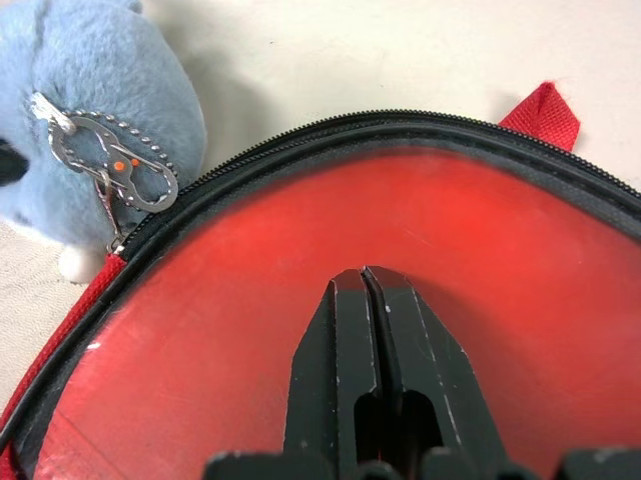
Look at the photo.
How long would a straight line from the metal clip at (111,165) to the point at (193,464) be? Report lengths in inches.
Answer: Around 3.2in
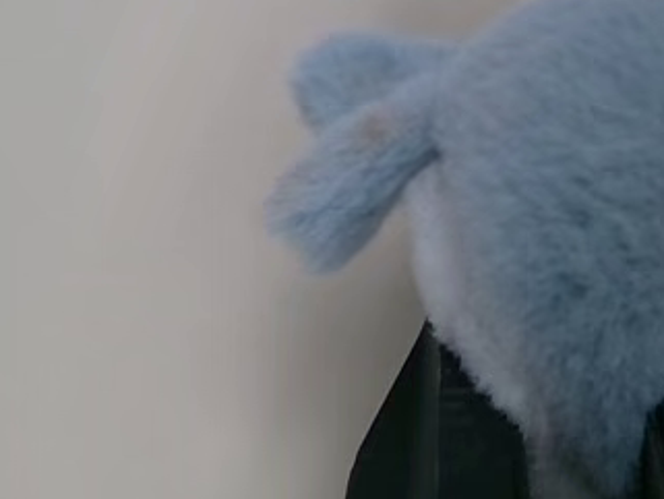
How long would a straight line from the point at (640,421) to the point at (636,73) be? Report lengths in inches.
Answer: Around 1.1in
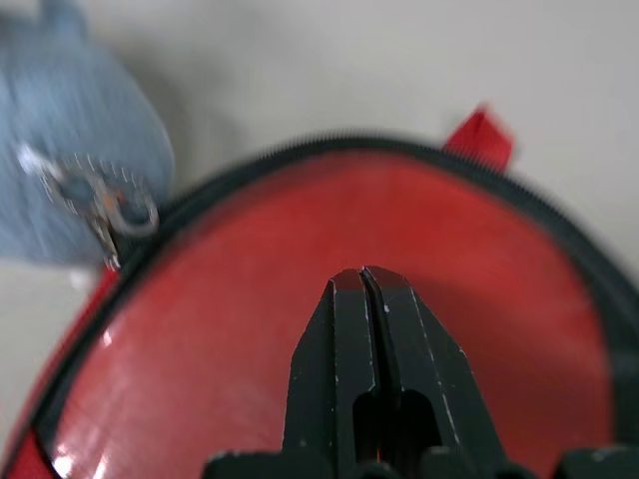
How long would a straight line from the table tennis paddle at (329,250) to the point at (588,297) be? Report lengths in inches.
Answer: Around 2.9in
